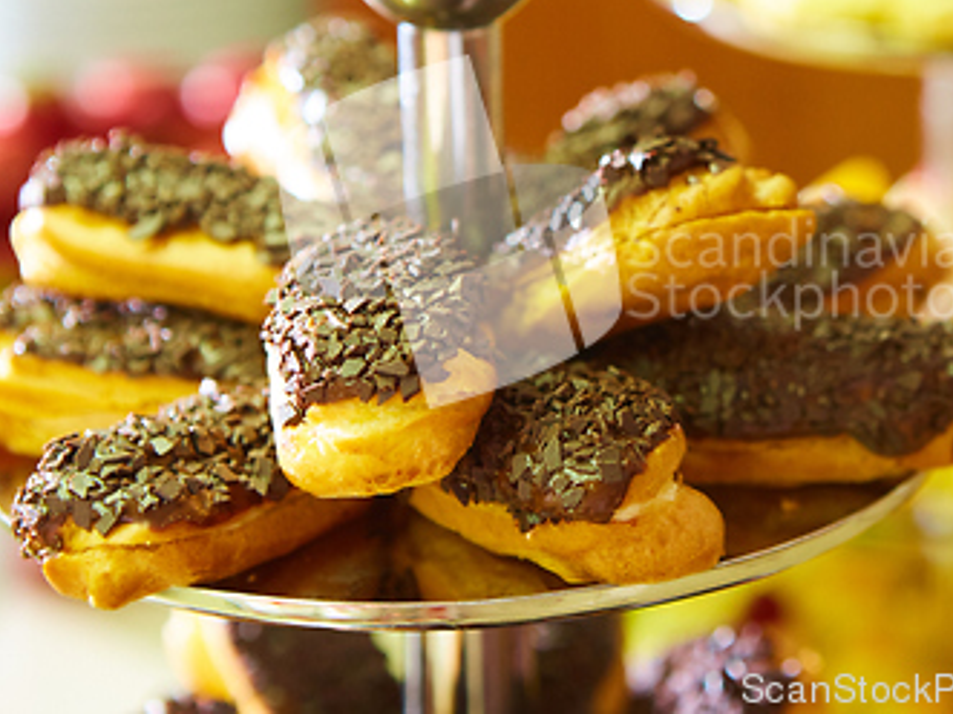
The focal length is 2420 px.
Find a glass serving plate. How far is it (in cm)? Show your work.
Position in the image: (476, 574)
Endpoints: (1, 513), (925, 479)
Span in pixels = sqrt((925 - 1)**2 + (513 - 479)**2) = 925 px
Actual span ~ 21.8 cm
Depth = focal length * actual span / span in pixels = 2420 * 21.8 / 925 = 57.0 cm
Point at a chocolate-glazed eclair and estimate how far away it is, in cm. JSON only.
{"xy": [816, 395], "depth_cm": 60.6}
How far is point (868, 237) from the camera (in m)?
0.645
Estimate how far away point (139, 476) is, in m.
0.552
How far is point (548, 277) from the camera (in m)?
0.572
